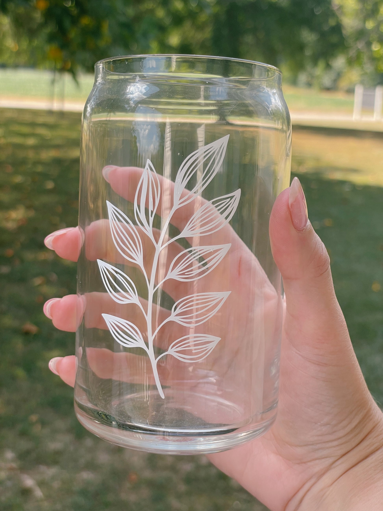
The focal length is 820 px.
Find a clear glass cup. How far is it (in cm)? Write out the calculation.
Pixel: (179, 251)
Endpoints: (172, 451), (185, 55)
Size in the image = √((185 − 172)² + (451 − 55)²) = 396 px
Real size ≈ 13.6 cm
Depth = focal length × real size ÷ size in the image = 820 × 13.6 ÷ 396 = 28.2 cm
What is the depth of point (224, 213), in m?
0.277
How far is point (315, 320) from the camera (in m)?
0.341
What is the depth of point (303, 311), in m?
0.339
